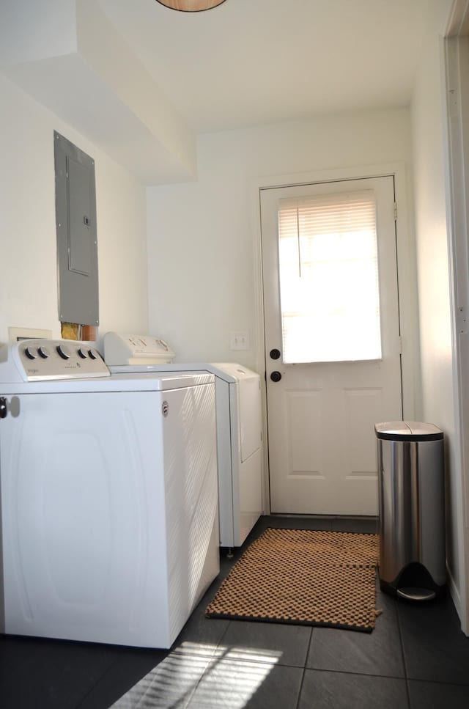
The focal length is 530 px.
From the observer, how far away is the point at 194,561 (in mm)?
1958

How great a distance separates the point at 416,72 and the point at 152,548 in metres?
2.66

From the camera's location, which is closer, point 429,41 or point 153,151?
point 429,41

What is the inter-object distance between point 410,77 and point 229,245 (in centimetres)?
137

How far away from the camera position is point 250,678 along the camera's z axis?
1566 millimetres

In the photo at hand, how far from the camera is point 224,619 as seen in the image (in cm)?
193

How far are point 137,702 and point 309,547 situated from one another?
4.48 ft

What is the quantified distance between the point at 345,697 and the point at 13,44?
8.16 feet

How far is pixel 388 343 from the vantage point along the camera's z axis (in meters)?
3.12

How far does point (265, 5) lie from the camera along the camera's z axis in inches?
86.9

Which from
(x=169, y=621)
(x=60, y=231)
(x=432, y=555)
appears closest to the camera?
(x=169, y=621)

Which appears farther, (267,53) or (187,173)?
(187,173)

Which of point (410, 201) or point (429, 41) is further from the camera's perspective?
point (410, 201)

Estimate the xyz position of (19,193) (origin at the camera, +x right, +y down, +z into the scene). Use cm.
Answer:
(-88, -66, 214)

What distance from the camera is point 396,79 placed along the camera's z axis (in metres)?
2.85

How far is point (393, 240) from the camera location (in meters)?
3.14

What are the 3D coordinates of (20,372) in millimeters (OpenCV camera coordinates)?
(-743, 61, 1829)

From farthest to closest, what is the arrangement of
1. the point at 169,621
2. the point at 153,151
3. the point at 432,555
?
the point at 153,151 → the point at 432,555 → the point at 169,621

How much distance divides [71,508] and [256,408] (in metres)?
1.45

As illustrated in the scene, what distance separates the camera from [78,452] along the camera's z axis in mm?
1744

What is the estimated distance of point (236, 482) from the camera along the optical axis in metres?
2.52

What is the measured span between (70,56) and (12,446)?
145cm

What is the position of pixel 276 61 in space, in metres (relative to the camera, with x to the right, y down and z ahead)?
(0.21, -1.47, 2.64)
